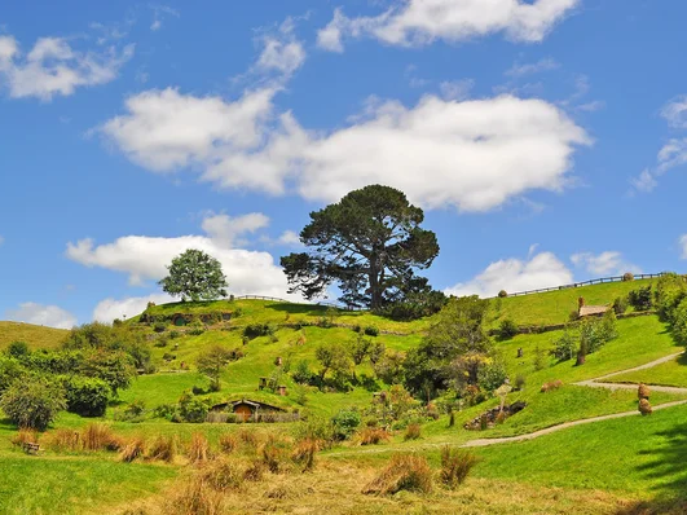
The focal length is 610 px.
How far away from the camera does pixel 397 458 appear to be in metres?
21.7

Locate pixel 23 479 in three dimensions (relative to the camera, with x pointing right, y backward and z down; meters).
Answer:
(-10.40, -19.96, 7.23)

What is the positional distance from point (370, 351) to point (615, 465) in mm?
57869

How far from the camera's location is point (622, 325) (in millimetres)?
62228

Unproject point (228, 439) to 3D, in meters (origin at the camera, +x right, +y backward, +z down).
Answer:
(-5.73, -30.41, 9.06)

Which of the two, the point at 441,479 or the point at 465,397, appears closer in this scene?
the point at 441,479

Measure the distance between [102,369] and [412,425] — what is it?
30.0m

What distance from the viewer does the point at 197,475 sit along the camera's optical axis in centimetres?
2068

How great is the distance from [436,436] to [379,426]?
7.05 meters

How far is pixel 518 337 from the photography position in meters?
78.7

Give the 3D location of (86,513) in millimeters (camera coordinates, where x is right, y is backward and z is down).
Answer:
(-8000, -19034, 7947)

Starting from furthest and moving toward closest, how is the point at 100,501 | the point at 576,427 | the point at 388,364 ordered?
the point at 388,364 → the point at 576,427 → the point at 100,501

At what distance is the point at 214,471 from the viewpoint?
865 inches

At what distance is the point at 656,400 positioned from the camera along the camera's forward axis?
3044 centimetres

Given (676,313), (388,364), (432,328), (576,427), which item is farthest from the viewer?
(388,364)

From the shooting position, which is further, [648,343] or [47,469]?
[648,343]

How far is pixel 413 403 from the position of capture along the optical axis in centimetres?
5370

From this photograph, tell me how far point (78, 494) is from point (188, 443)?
358 inches

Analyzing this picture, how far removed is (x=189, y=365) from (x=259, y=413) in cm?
2866

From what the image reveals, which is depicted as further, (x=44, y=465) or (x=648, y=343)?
(x=648, y=343)

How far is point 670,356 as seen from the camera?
42.0 m

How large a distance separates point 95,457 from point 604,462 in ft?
68.3

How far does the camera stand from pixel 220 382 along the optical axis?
65.6m
